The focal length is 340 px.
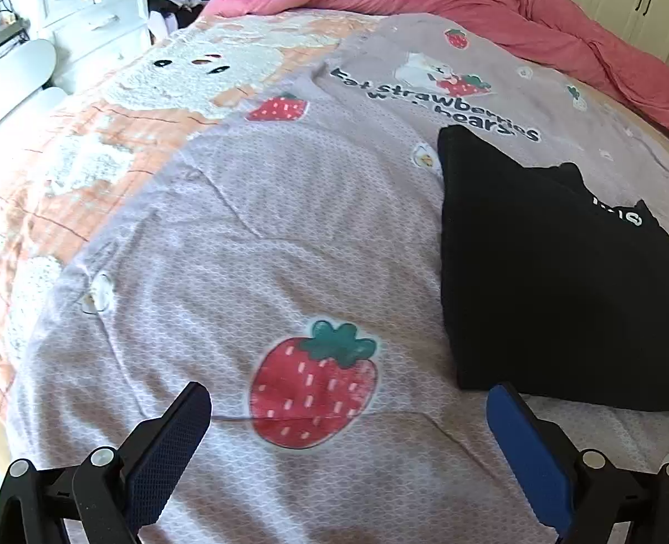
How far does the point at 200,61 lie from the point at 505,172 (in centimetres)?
45.6

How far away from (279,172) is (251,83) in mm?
196

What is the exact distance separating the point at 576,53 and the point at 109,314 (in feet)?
3.90

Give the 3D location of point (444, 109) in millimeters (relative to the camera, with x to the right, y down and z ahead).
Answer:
(126, -191, 352)

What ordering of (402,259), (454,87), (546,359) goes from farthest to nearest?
(454,87) → (402,259) → (546,359)

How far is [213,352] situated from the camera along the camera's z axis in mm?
161

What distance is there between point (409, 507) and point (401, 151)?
0.26m

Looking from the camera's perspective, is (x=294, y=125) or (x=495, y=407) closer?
(x=495, y=407)

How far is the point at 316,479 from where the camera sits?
0.12 metres

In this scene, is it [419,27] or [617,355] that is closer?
[617,355]

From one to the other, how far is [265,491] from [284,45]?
574 millimetres

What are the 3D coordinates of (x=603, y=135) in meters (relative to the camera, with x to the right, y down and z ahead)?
(0.459, -0.247, 0.419)

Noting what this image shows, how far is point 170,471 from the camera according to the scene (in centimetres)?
7.4

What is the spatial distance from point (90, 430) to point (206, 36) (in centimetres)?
65.9

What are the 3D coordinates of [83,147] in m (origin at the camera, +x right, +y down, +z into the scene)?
(-0.271, -0.138, 0.277)

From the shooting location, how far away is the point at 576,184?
28.1 centimetres

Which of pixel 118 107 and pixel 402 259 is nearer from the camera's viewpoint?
pixel 402 259

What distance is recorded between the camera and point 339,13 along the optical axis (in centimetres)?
67.4

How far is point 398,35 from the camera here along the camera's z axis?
0.54 meters

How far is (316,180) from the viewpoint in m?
0.25

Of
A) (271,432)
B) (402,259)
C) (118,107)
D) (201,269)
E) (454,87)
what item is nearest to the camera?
(271,432)

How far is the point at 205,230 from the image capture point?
214 millimetres

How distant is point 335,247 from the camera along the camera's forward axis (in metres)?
0.21
